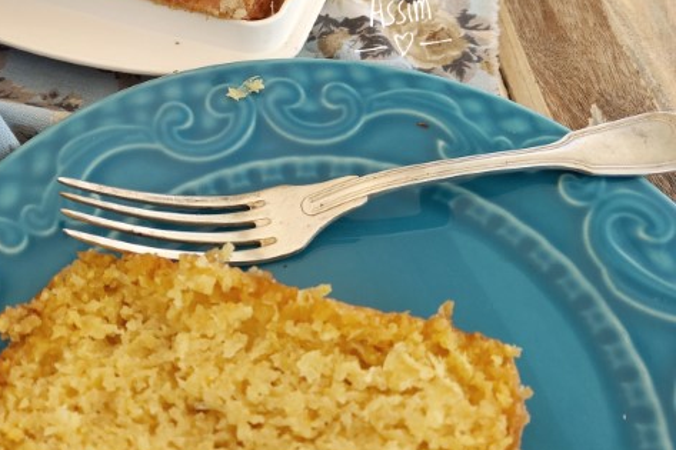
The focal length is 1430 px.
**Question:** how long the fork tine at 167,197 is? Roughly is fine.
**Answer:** 5 centimetres

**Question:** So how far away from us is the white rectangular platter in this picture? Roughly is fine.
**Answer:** 44 centimetres

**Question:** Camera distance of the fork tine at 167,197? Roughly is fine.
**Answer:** 37 centimetres

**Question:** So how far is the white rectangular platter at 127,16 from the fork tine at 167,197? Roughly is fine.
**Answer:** 8 centimetres

